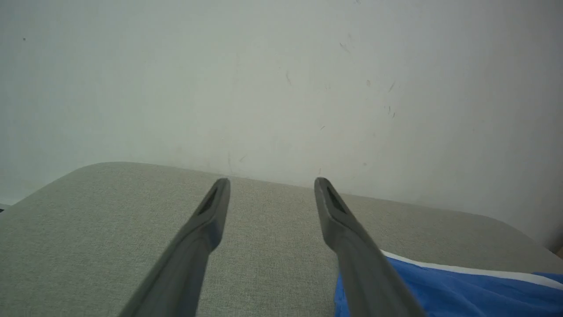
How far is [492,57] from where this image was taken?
521 mm

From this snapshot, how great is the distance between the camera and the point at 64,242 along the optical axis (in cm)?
24.3

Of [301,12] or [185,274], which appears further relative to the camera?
[301,12]

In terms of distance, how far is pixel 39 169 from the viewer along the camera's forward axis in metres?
0.61

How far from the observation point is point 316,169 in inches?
24.83

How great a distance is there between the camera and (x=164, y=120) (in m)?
0.56

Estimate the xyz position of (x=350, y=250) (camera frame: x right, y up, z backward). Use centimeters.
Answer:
(2.2, -3.0, -6.7)

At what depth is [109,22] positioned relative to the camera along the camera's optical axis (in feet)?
1.56

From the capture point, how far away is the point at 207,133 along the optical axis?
58.2 centimetres

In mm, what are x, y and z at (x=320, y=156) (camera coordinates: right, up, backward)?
(114, -9, -615)

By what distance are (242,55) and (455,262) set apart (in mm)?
574

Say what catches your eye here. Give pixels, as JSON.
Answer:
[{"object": "shorts", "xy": [462, 290]}]

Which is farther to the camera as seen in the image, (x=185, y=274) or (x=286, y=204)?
(x=286, y=204)

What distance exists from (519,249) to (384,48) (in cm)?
51.8

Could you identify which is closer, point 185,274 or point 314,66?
point 185,274

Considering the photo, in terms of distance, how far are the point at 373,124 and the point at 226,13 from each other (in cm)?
45.2

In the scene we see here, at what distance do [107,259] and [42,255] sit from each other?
0.07 meters

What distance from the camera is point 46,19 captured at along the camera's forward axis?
46.5 cm
